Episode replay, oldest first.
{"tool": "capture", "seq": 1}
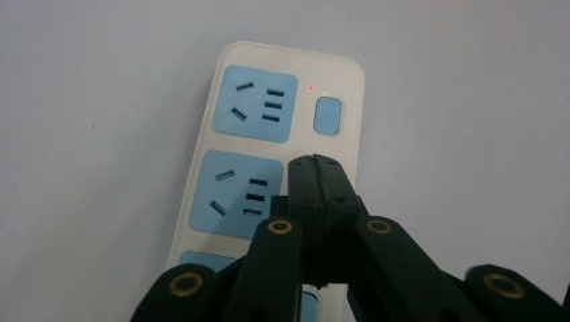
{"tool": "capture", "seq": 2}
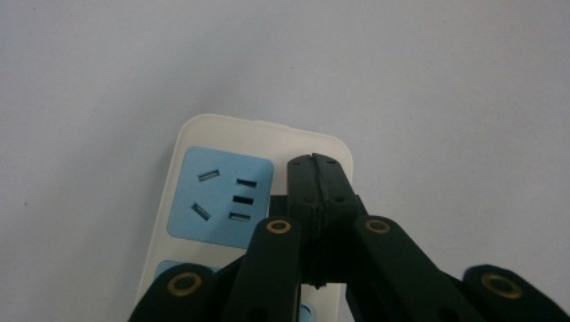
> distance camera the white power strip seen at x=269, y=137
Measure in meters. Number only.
0.12
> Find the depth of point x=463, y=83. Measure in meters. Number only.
0.16
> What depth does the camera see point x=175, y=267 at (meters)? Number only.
0.06
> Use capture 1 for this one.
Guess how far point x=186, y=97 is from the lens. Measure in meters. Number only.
0.16
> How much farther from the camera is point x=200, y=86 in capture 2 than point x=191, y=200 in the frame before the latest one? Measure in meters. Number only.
0.03
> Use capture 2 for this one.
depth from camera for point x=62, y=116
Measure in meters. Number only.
0.14
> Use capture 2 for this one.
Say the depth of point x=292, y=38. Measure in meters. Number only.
0.16
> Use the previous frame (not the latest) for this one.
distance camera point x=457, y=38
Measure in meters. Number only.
0.18
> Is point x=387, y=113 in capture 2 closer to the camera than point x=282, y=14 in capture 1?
Yes.
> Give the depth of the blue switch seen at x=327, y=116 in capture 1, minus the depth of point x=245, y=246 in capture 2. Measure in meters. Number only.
0.03
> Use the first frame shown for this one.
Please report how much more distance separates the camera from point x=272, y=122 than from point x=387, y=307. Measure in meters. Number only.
0.08
